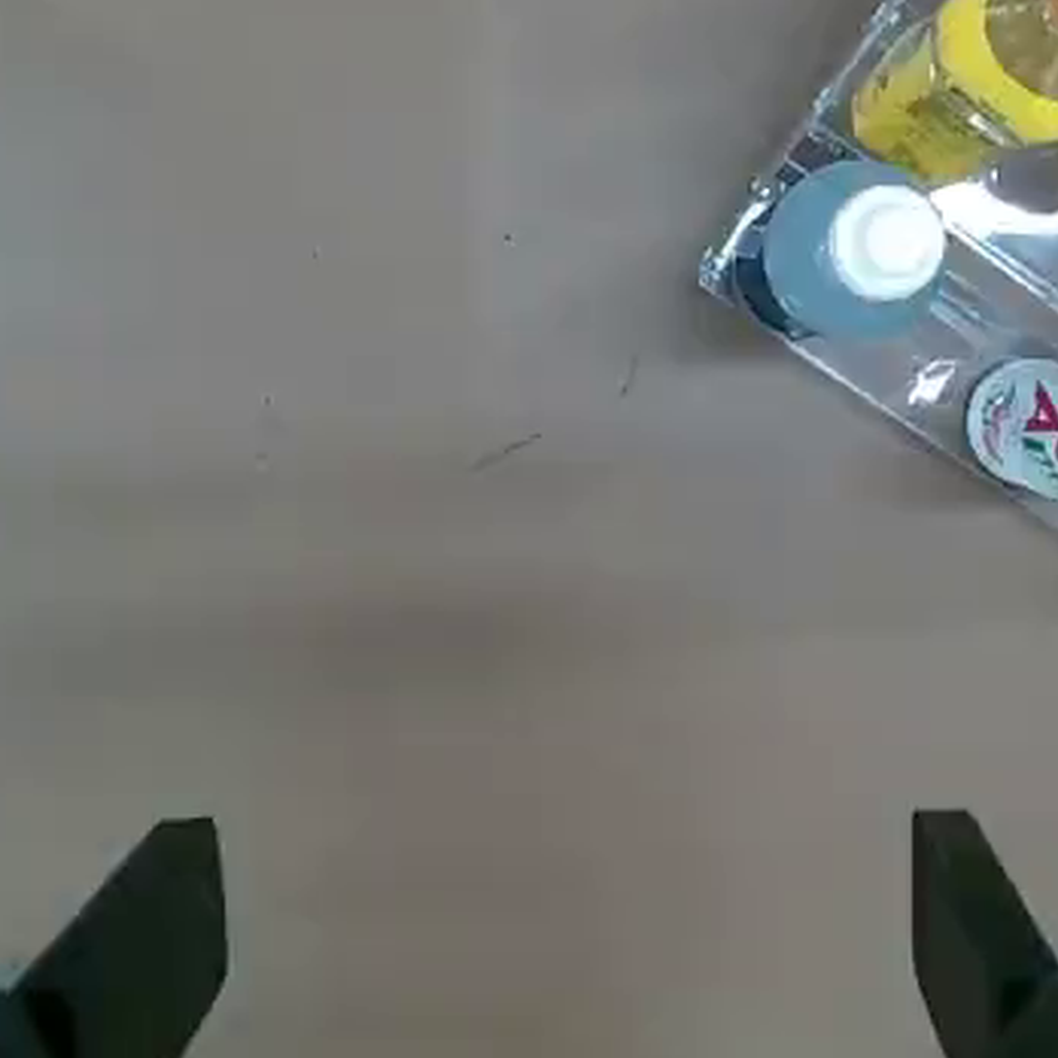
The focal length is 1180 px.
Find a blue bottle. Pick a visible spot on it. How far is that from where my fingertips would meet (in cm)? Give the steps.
Where the fingertips would meet: at (577, 822), depth ≈ 15.6 cm
Blue bottle: at (843, 259), depth ≈ 40.7 cm
Ahead = object depth - fingertip depth = 40.7 - 15.6 = 25.1 cm
Right of the fingertips ≈ 7.8 cm
Down from the fingertips ≈ -10.6 cm
Total distance = √(ahead² + right² + down²) = √(25.1² + 7.8² + (-10.6)²) = 28.3 cm
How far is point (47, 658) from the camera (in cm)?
63.6
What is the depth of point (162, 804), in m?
0.644
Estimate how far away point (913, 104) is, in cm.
43.2
